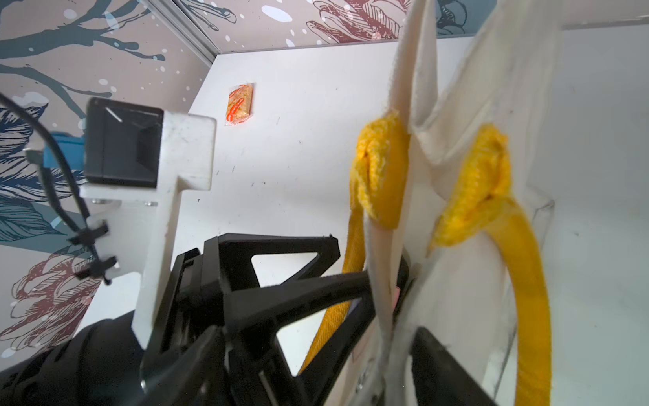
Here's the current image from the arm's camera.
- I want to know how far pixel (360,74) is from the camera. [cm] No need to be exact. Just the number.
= 41
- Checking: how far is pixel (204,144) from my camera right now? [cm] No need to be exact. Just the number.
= 11
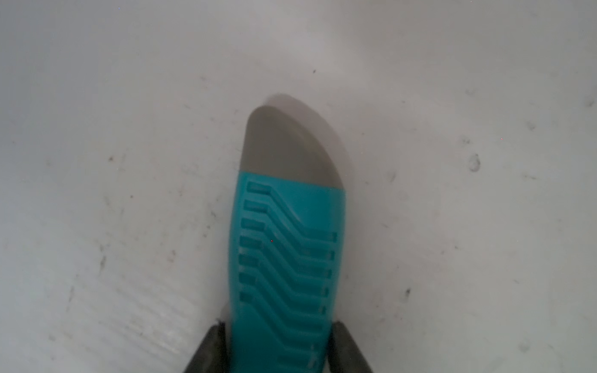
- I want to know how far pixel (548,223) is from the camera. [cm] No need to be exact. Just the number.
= 10
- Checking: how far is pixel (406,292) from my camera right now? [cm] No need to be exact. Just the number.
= 10
